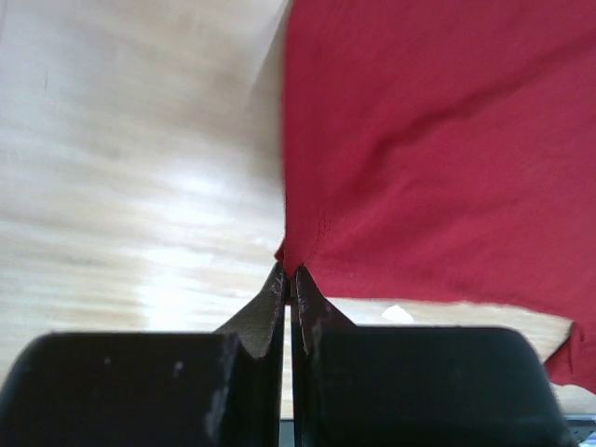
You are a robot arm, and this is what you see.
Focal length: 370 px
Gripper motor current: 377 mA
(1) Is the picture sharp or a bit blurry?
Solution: A bit blurry
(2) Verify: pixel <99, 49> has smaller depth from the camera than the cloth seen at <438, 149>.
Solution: yes
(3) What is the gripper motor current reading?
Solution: 377 mA
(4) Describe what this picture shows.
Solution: A black gripper is closed at the edge of a dark red cloth lying on a pale wooden surface.
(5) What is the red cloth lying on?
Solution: The red cloth is lying on a light-coloured wooden surface.
